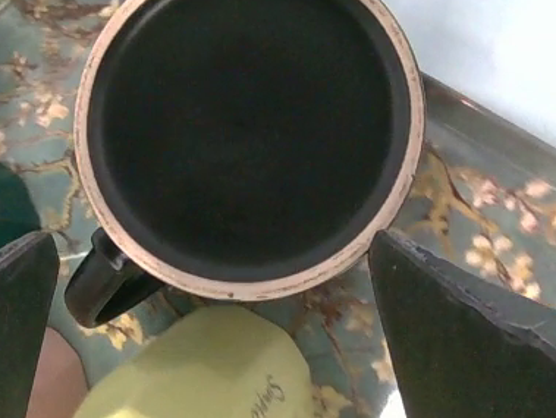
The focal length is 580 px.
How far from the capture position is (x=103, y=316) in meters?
0.205

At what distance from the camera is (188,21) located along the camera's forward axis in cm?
17.3

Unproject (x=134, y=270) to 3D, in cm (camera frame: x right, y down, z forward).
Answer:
(-4.8, 2.0, 18.8)

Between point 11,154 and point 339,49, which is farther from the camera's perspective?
point 11,154

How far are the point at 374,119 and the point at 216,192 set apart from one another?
0.170ft

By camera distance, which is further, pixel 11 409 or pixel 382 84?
pixel 382 84

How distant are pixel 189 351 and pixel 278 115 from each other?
9.4 cm

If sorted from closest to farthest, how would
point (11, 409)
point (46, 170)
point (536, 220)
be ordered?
point (11, 409) < point (536, 220) < point (46, 170)

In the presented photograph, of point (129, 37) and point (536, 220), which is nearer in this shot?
point (129, 37)

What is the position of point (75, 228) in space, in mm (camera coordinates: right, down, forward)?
(-105, 10, 289)

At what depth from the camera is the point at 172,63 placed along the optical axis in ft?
0.571

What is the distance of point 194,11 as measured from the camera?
17.3 cm

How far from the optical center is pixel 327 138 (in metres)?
0.174

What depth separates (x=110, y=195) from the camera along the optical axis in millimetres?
171

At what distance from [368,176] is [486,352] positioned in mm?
85

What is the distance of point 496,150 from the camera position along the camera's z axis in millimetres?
257

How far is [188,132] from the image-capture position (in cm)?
17.5

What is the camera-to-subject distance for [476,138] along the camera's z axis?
0.258m

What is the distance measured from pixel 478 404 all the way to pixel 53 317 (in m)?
0.247

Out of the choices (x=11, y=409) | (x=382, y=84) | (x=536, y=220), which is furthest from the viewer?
(x=536, y=220)

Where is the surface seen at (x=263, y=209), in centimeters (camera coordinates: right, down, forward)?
(-0.5, 0.0, 17.4)

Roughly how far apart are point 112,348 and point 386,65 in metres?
0.198

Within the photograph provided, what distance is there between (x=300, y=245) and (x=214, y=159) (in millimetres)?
37
